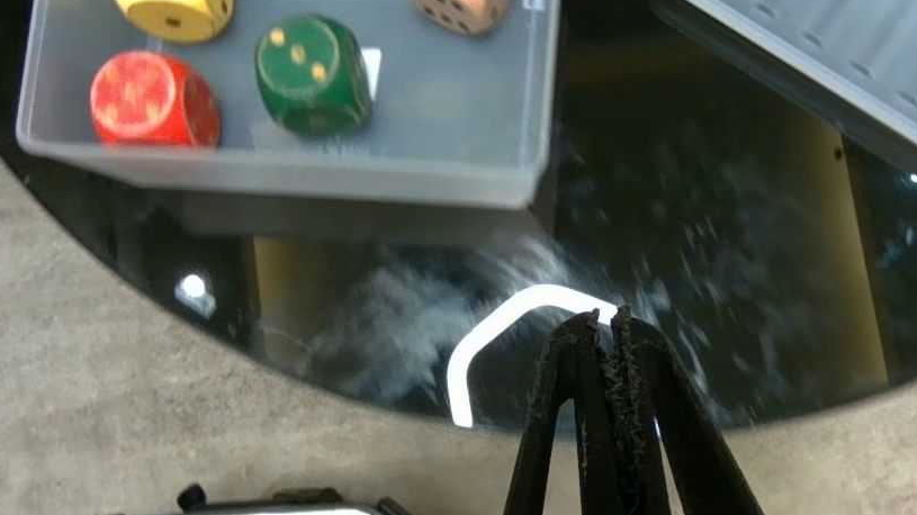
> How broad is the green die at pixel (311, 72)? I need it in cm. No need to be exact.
Approx. 6 cm
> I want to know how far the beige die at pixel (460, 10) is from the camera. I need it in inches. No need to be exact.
Approx. 17 in
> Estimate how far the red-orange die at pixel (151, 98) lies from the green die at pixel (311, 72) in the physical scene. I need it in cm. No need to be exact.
Approx. 9 cm
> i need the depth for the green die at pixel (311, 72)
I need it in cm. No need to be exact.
Approx. 40 cm
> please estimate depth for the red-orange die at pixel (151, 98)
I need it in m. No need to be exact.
Approx. 0.40 m
